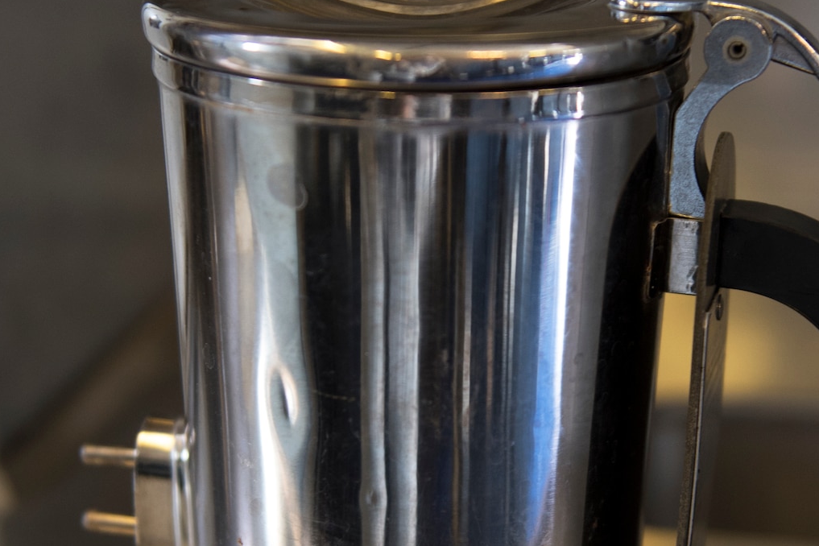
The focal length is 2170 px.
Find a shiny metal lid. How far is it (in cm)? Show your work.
Location: (413, 24)
Endpoints: (142, 19), (688, 29)
Size in pixels = √((688 − 142)² + (29 − 19)²) = 546 px
Actual size ≈ 11.1 cm
Distance from the camera = focal length × actual size ÷ size in pixels = 2170 × 11.1 ÷ 546 = 44.1 cm
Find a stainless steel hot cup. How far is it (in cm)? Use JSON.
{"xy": [471, 396], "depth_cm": 46.1}
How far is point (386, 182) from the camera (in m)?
0.440
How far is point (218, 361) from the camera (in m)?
0.478
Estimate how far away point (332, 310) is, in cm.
45.4
